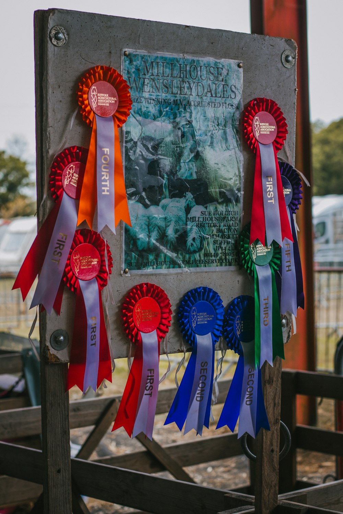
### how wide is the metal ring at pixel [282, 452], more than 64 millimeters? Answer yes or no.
Yes

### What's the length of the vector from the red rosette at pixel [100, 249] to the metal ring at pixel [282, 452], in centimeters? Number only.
56.0

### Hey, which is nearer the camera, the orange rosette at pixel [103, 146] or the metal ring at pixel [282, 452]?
orange rosette

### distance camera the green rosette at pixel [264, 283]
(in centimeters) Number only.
145.4

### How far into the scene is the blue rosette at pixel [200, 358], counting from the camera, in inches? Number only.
55.9

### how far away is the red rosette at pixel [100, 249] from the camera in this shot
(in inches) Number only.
52.4

